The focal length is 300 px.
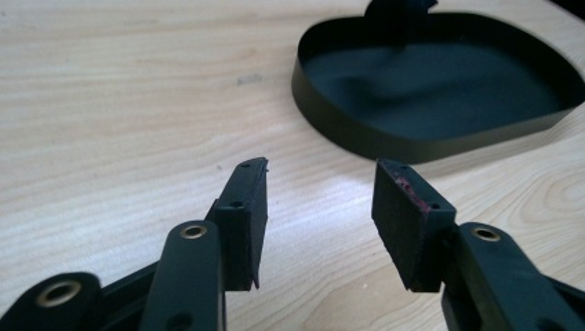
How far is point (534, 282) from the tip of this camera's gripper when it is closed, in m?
0.071

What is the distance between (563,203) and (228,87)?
10.72 inches

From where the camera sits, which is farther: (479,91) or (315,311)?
(479,91)

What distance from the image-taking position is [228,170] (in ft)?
0.625

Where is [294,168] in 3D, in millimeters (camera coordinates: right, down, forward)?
(1, 2, 201)

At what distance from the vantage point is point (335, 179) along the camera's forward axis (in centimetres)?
20.1

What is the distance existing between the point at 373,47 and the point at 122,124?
24.3 cm

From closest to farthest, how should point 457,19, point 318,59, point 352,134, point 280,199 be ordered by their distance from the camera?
1. point 280,199
2. point 352,134
3. point 318,59
4. point 457,19

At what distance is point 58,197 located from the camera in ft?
0.527

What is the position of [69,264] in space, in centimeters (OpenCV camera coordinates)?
(-10.7, 4.7, 14.3)

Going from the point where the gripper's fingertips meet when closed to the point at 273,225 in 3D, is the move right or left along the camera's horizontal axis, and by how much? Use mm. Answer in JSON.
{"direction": "left", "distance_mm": 21}

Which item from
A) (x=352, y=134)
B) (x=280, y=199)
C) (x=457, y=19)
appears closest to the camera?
(x=280, y=199)

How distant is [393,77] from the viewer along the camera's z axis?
28.3cm

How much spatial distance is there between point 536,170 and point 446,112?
0.084 m

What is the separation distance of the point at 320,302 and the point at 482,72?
30.2cm

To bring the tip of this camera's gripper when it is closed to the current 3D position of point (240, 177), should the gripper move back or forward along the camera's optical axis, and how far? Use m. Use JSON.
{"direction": "back", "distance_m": 0.023}

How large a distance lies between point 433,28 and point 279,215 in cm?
28.7

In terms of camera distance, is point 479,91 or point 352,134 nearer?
point 352,134

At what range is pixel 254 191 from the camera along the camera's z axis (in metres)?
0.082

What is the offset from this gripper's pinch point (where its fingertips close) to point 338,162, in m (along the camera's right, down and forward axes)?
(0.023, -0.010, 0.098)

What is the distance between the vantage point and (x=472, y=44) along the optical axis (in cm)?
34.9

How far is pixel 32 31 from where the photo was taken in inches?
9.24

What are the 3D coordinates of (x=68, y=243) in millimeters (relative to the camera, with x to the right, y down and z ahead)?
(-112, 39, 148)

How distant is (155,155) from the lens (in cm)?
18.8

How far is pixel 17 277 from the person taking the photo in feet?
0.445

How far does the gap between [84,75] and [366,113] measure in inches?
8.48

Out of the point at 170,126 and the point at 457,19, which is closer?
the point at 170,126
